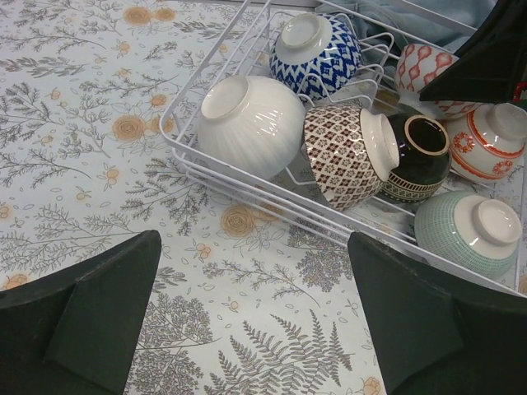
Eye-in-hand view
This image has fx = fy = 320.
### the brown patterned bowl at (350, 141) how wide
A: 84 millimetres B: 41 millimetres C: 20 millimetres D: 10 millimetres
A

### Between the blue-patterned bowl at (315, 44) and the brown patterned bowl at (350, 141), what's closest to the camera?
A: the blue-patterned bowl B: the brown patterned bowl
B

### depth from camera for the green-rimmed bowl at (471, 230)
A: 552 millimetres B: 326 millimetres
B

